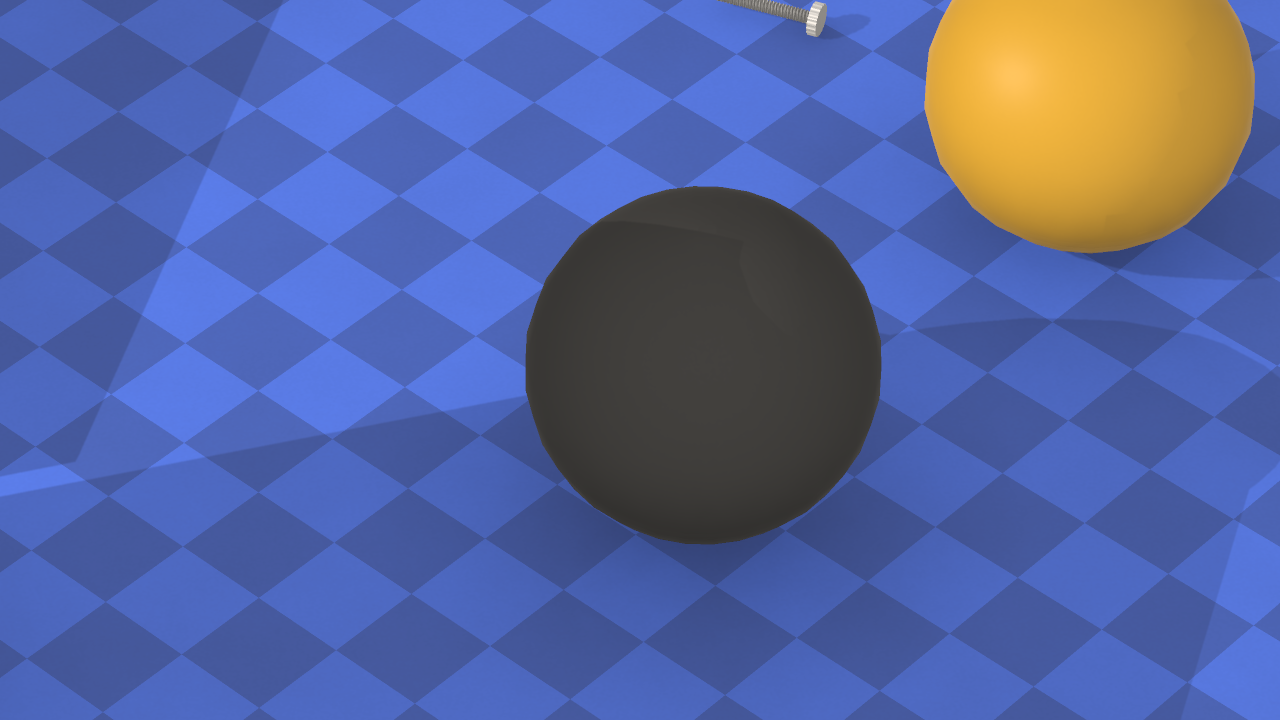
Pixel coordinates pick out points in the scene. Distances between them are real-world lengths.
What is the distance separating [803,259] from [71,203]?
178mm

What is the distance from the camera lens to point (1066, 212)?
1082 millimetres

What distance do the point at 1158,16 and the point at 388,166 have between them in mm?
163

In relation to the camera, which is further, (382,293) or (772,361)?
(382,293)

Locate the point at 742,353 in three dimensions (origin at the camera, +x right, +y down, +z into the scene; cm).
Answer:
(1.9, -0.1, 100.4)

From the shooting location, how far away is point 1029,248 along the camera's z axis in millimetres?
1113

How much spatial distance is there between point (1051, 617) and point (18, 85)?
0.255 m

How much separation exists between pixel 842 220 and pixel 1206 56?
86 mm

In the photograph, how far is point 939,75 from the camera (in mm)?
1092

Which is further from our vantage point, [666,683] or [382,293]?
[382,293]

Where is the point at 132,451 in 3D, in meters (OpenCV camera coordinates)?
(-0.097, 0.018, 1.066)

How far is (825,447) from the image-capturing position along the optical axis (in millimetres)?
1017

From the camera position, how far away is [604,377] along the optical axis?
1.009m

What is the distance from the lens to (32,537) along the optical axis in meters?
1.048

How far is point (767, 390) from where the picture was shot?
3.300 feet

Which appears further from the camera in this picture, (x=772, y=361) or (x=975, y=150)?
(x=975, y=150)

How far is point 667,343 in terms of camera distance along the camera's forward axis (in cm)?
100.4
